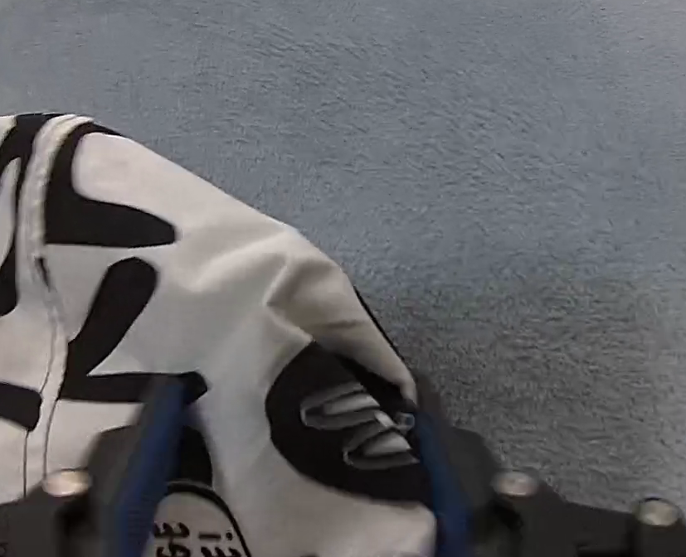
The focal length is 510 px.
A string stretched from the spot at pixel (455, 9) to the spot at pixel (271, 353) would measure 137 millimeters.
In this photo, of the spot at pixel (455, 9) and the spot at pixel (271, 353), the more distant one is the spot at pixel (455, 9).
The spot at pixel (293, 278) sits 104 millimeters from the camera.
Out of the spot at pixel (200, 95) and the spot at pixel (363, 382), the one further from the camera is the spot at pixel (200, 95).
Measured point to point, the spot at pixel (363, 382) and the spot at pixel (293, 278) are 26 millimeters apart.
From where the picture was taken, the spot at pixel (655, 258) is about 122 millimeters away.
